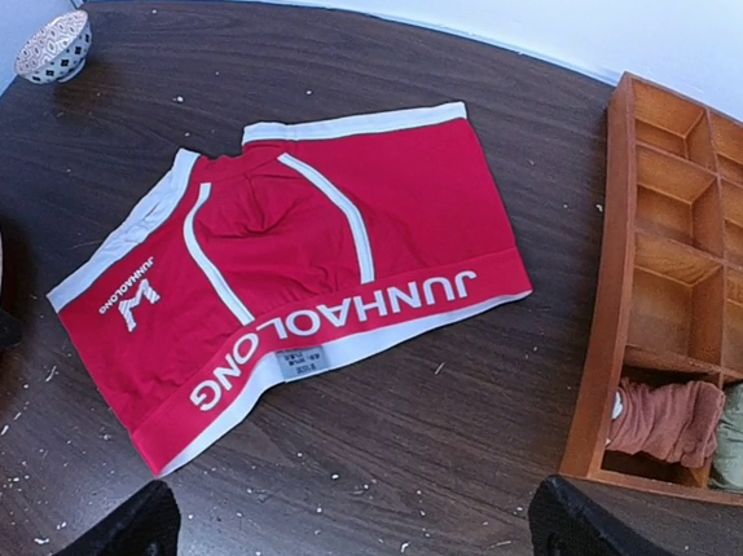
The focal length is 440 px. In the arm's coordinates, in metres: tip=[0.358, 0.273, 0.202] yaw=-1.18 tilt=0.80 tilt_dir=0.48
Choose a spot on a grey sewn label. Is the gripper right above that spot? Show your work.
Grey sewn label: at (297, 362)
Spot straight below the gripper: (380, 469)
Error right in the image ≈ -0.054 m
Error up in the image ≈ 0.073 m
Image right, in the arm's axes = (cos(yaw), sin(yaw)) = (cos(-1.18), sin(-1.18)) = (0.381, -0.925)
Image up, in the arm's axes = (-sin(yaw), cos(yaw)) = (0.925, 0.381)
Move = error right × image right + error up × image up = -0.054 × (0.381, -0.925) + 0.073 × (0.925, 0.381) = (0.047, 0.078) m
New position = tip + move = (0.358, 0.273) + (0.047, 0.078) = (0.405, 0.351) m
Length of the move = √(0.047² + 0.078²) = 0.091 m
Lined up (within 0.02 m)? 0.091 ≥ 0.02, so no
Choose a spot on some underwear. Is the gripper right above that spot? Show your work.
Underwear: at (271, 265)
Spot straight below the gripper: (380, 469)
Error right in the image ≈ -0.076 m
Error up in the image ≈ 0.146 m
Image right, in the arm's axes = (cos(yaw), sin(yaw)) = (cos(-1.18), sin(-1.18)) = (0.381, -0.925)
Image up, in the arm's axes = (-sin(yaw), cos(yaw)) = (0.925, 0.381)
Move = error right × image right + error up × image up = -0.076 × (0.381, -0.925) + 0.146 × (0.925, 0.381) = (0.106, 0.126) m
New position = tip + move = (0.358, 0.273) + (0.106, 0.126) = (0.464, 0.399) m
Length of the move = √(0.106² + 0.126²) = 0.165 m
Lined up (within 0.02 m)? 0.165 ≥ 0.02, so no
